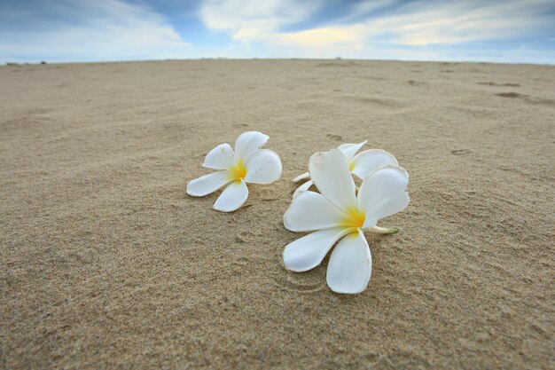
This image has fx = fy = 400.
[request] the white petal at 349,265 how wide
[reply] About 2.4 cm, judging by the image.
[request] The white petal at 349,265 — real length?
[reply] 3.6 cm, roughly.
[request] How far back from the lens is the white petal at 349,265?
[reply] Approximately 22.9 cm.
